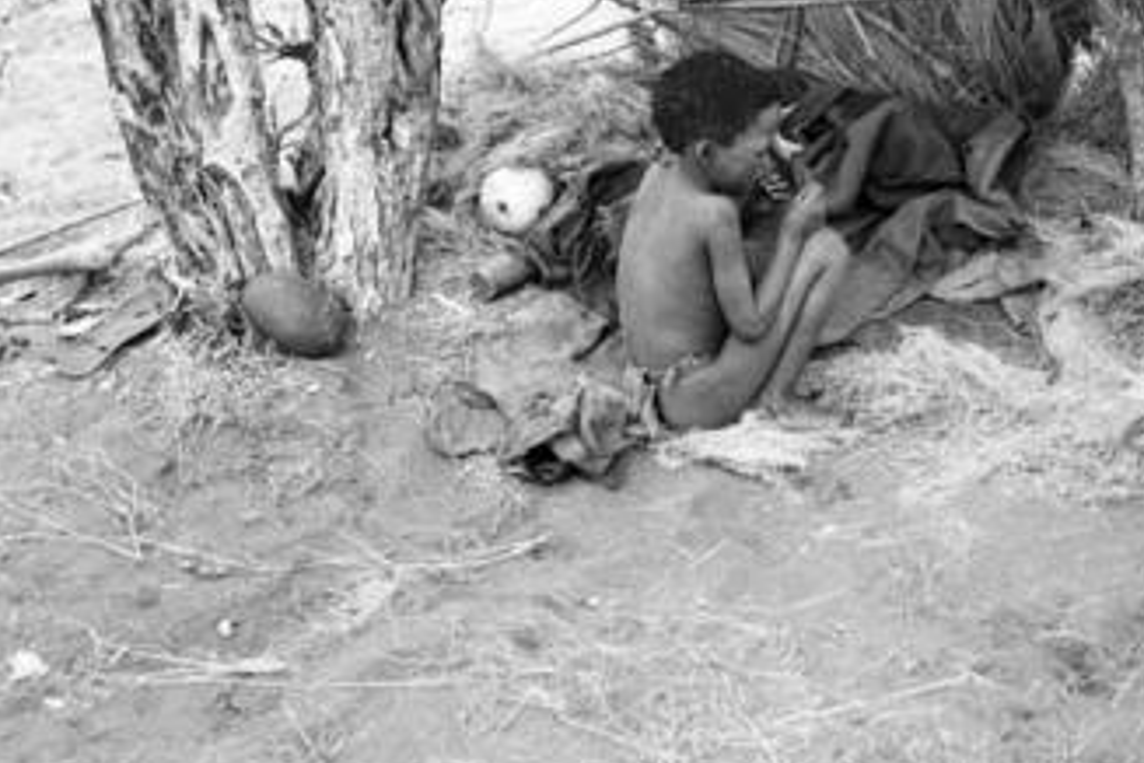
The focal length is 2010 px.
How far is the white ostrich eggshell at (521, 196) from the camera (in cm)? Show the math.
Opposite edges: (476, 197), (555, 197)
Real span: about 21.0 cm
Apparent span = 555 - 476 = 79 px
Depth = focal length * real span / apparent span = 2010 * 21.0 / 79 = 534.3 cm
